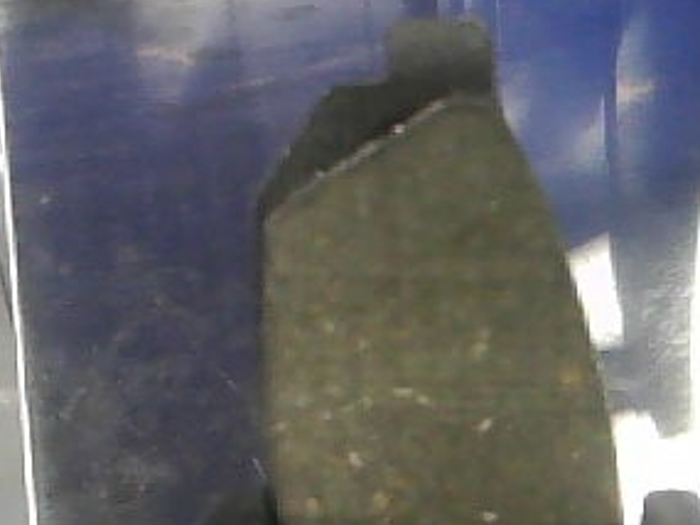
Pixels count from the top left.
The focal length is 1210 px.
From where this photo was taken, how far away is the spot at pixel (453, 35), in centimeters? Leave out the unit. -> 11.7
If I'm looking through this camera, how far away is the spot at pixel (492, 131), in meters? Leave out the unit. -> 0.109
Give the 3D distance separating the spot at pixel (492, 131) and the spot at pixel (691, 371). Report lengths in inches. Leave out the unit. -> 13.5
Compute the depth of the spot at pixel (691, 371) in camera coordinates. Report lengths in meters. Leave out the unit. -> 0.428
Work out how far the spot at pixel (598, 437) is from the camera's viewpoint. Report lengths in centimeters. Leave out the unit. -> 10.6
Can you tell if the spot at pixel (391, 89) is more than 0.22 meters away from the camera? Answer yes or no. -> no
